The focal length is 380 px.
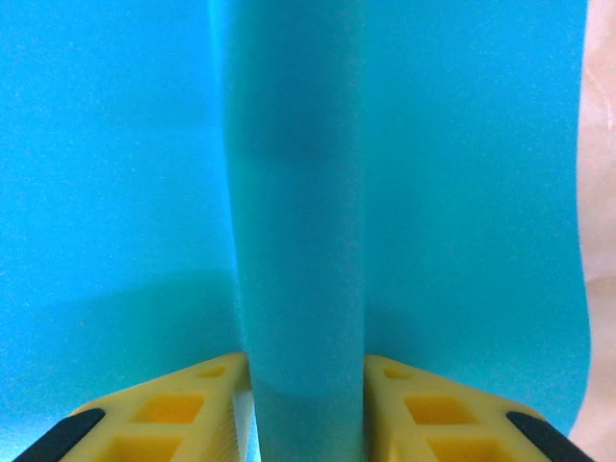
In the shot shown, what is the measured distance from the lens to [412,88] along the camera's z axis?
2.87 inches

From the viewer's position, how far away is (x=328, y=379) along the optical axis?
0.07 m

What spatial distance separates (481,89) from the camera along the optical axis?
7.4 cm

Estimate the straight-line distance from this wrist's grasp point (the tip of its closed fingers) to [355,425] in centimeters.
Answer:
2.1

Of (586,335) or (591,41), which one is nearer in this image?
(591,41)

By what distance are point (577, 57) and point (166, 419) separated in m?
0.11

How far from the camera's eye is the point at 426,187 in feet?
0.26

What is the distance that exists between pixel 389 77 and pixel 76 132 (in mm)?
62

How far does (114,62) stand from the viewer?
7.0cm

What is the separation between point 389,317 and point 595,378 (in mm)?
61

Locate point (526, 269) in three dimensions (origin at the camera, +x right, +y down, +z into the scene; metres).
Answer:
(0.052, 0.008, 0.086)

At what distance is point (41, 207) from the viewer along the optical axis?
0.08 meters

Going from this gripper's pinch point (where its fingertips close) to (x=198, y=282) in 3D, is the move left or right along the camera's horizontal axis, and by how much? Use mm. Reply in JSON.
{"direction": "left", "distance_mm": 24}

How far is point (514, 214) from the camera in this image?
8.2 cm

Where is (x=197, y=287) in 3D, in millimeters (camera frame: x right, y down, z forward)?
(-23, 12, 84)

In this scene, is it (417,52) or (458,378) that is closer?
(417,52)

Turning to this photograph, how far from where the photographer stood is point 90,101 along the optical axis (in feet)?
0.24

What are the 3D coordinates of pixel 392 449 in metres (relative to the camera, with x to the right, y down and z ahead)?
(0.015, 0.035, 0.062)

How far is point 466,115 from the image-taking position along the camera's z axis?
7.5 cm

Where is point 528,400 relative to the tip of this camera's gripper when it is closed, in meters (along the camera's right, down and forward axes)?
(0.059, 0.010, 0.005)

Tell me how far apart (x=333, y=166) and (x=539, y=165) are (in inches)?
1.98

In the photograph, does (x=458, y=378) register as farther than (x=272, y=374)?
Yes

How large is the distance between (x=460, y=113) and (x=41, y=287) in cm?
9.6

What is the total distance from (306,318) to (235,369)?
1.07 inches
